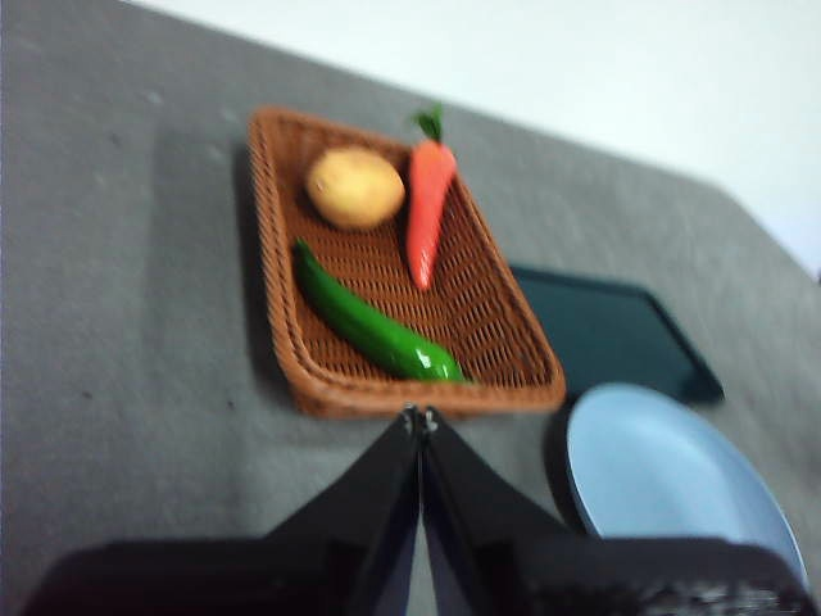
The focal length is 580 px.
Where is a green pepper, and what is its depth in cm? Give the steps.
Location: (373, 329)
Endpoints: (352, 347), (380, 311)
Span in pixels = √((380 − 352)² + (347 − 311)²) = 46 px
Physical span ≈ 3.1 cm
Distance from the camera = focal length × physical span ÷ span in pixels = 580 × 3.1 ÷ 46 = 39.1 cm
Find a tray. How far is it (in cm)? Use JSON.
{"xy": [616, 336], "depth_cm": 57.6}
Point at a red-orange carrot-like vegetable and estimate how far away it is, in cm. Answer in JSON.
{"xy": [426, 207], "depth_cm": 49.0}
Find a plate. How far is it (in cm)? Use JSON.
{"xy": [667, 476], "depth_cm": 46.3}
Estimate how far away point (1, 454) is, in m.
0.270
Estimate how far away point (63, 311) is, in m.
0.334
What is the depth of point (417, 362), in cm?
36.8
